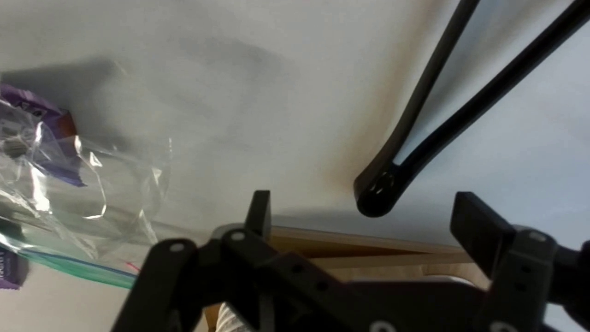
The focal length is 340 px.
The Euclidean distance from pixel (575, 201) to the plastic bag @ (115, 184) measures 337 millimeters.
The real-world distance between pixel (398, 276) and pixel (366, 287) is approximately 154 millimeters.
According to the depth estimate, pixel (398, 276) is 232 millimeters from the camera.
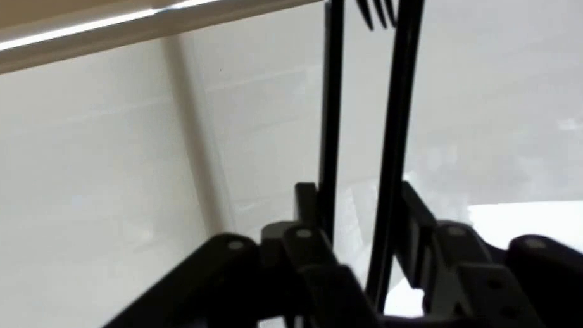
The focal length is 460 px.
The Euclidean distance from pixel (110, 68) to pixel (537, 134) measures 741 millimeters.
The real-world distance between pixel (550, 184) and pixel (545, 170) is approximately 26 millimeters.
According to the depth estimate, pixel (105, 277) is 796 millimeters from the camera.
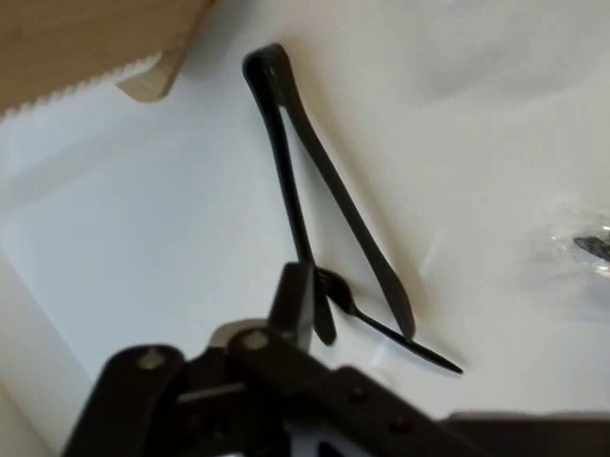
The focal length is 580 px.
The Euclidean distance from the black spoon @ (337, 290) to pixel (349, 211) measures 77 millimeters.
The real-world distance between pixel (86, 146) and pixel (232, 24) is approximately 198 millimeters.
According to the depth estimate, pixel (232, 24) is 389 millimeters from the camera.
